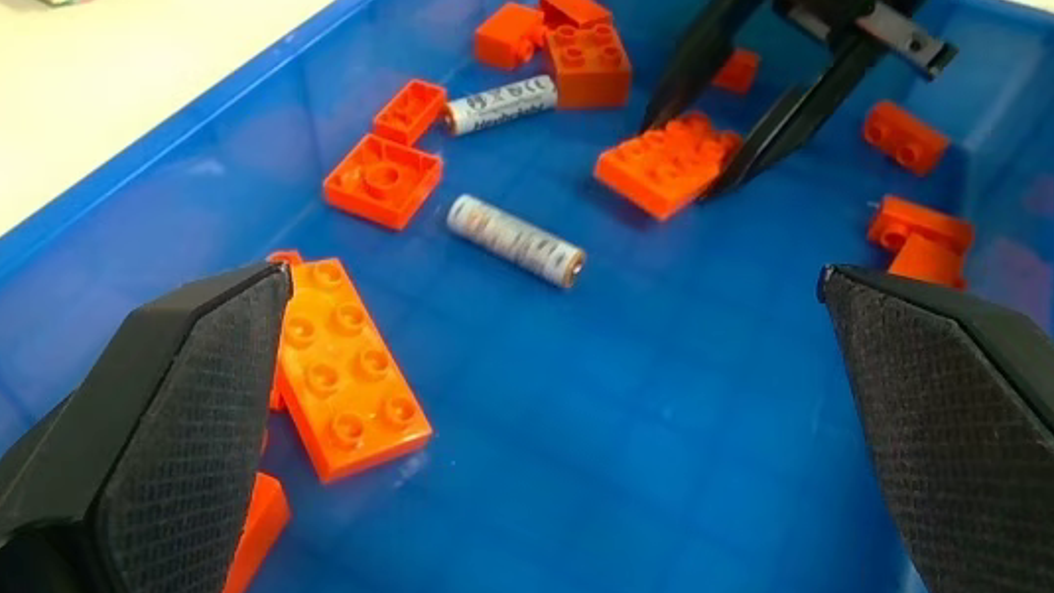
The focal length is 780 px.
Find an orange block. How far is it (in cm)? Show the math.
Pixel: (353, 406)
Endpoints: (283, 395), (383, 344)
Size in pixels = sqrt((383 - 283)^2 + (395 - 344)^2) = 112 px
Real size: about 2.9 cm
Distance = focal length * real size / size in pixels = 780 * 2.9 / 112 = 20.2 cm
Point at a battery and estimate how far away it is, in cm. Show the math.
Pixel: (479, 223)
Endpoints: (452, 209), (581, 273)
Size in pixels = sqrt((581 - 452)^2 + (273 - 209)^2) = 144 px
Real size: about 4.8 cm
Distance = focal length * real size / size in pixels = 780 * 4.8 / 144 = 26.0 cm
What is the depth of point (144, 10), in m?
0.367
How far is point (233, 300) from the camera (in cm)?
8.4
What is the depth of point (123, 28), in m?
0.356
